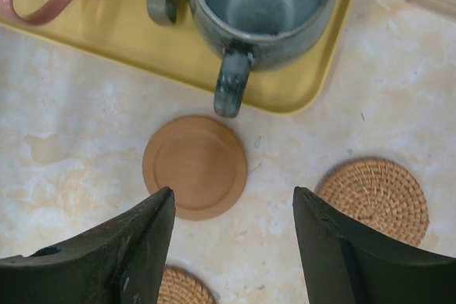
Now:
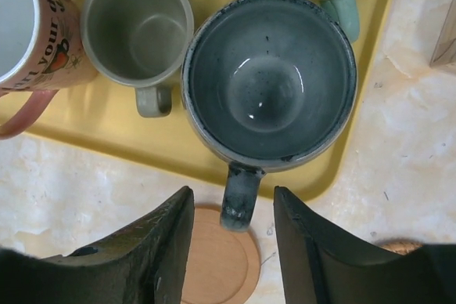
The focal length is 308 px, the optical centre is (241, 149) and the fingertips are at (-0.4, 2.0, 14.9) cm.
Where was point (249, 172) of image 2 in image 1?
[242, 53]
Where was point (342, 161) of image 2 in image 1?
[324, 78]
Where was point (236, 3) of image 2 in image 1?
out of view
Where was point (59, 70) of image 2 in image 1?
out of view
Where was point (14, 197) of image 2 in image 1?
[25, 103]
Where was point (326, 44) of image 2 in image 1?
out of view
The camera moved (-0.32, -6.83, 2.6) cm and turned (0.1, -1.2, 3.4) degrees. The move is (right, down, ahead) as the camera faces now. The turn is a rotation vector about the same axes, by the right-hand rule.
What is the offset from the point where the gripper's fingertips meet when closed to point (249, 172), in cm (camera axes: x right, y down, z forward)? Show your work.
Same point in image 1: (242, 53)
Lens distortion: small
Without the rotation = (242, 53) rotated by (-0.1, 1.2, -3.4) degrees = (243, 53)
Shift in y = 53 - 172 = -119 px
Pixels from centre = 53 - 149 = -96 px
Depth = (focal length · move down - pixels from centre · move ahead) / shift = (308 · (-6.83) - (-96) · 2.6) / (-119) = (-2103.64 - (-249.6)) / (-119) = -1854.04 / (-119) = 15.6 cm
Right of the camera = (x - centre x) · depth / focal length = (249 - 241) · 15.6 / 308 = 0.4 cm
Down from the camera = (y - centre y) · depth / focal length = (172 - 149) · 15.6 / 308 = 1.2 cm
Offset = (right, down, depth) - fingertips = (0.4, 1.2, 15.6) - (-0.4, 2.0, 14.9) = (0.8, -0.8, 0.7) cm
Between the fingers? maybe
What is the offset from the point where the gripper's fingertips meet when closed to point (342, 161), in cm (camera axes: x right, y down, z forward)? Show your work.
Same point in image 1: (324, 78)
Lens distortion: small
Without the rotation = (324, 78) rotated by (-0.1, 1.2, -3.4) degrees = (327, 73)
Shift in y = 73 - 161 = -88 px
Pixels from centre = 73 - 149 = -76 px
Depth = (focal length · move down - pixels from centre · move ahead) / shift = (308 · (-6.83) - (-76) · 2.6) / (-88) = (-2103.64 - (-197.6)) / (-88) = -1906.04 / (-88) = 21.7 cm
Right of the camera = (x - centre x) · depth / focal length = (342 - 241) · 21.7 / 308 = 7.1 cm
Down from the camera = (y - centre y) · depth / focal length = (161 - 149) · 21.7 / 308 = 0.8 cm
Offset = (right, down, depth) - fingertips = (7.1, 0.8, 21.7) - (-0.4, 2.0, 14.9) = (7.5, -1.2, 6.8) cm
Between the fingers? no
